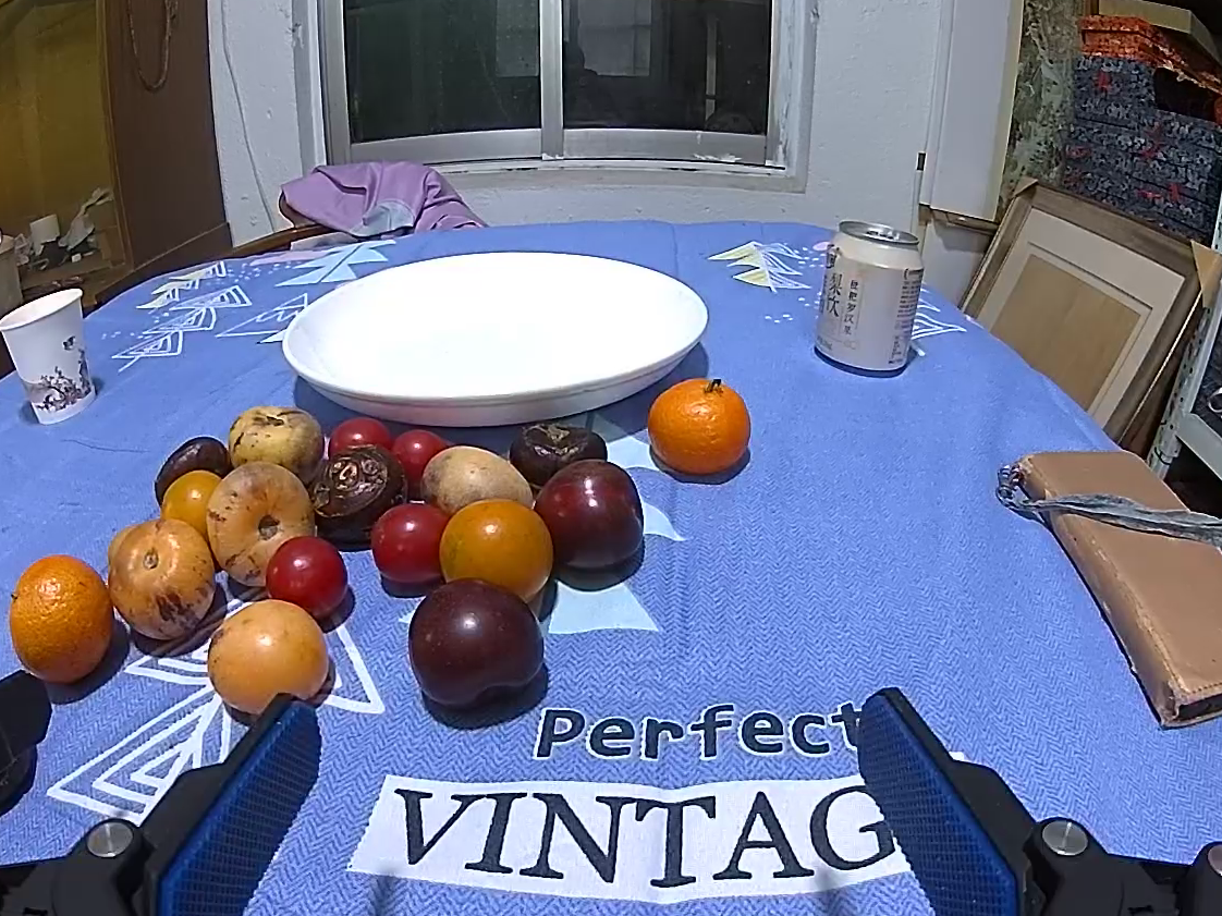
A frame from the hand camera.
In a NumPy image array indexed as img[row, col] with row 0 at the top, is the row index of the flat brown pouch larger than that of the small orange at x=699, y=426?
A) no
B) yes
B)
Suppose an object were set at the exact midpoint of the flat brown pouch and the small orange at x=699, y=426. Would it show up left of the flat brown pouch in the image?
A) yes
B) no
A)
In a horizontally flipped copy of this photo, which side would the dark plum be on compared with the flat brown pouch, right or left?
A) right
B) left
A)
To approach the dark plum from the side facing the small orange at x=699, y=426, do I come in from the right or left, in the camera view?
A) left
B) right
B)
With equal real widths, which would appear wider in the image: the small orange at x=699, y=426 or the dark plum?
A) the small orange
B) the dark plum
B)
